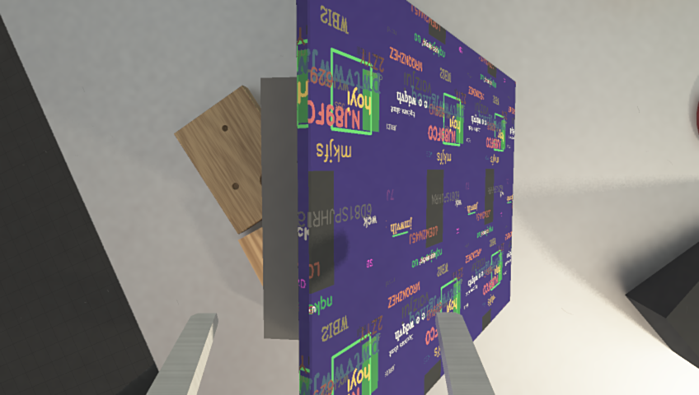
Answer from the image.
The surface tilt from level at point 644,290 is 90 deg.
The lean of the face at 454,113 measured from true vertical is 26 deg.
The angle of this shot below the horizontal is 82 deg.
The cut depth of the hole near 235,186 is 0.4 centimetres.
